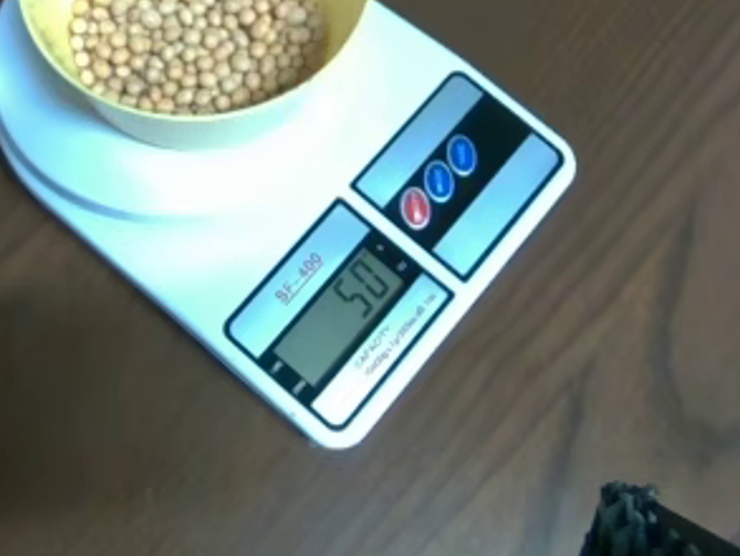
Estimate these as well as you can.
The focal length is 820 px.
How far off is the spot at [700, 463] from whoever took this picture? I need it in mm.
317 millimeters
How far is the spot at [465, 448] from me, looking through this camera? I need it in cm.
30.6 centimeters
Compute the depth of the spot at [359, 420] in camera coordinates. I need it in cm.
28.9 centimeters
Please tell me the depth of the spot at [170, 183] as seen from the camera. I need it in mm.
285 millimeters
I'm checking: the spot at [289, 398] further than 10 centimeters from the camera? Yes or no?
yes
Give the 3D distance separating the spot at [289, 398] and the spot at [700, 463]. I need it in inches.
5.8 inches
